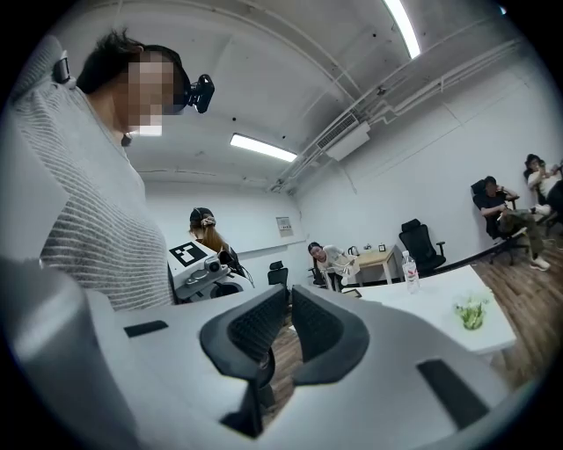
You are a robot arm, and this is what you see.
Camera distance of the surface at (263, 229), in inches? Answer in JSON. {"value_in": 122.4}
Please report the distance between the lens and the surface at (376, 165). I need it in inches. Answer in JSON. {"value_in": 88.6}
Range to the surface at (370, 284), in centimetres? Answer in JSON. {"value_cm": 243.1}
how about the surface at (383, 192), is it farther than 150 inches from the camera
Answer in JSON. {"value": false}
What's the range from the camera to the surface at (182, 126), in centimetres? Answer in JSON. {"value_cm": 149.7}
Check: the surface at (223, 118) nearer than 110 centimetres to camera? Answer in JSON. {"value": false}
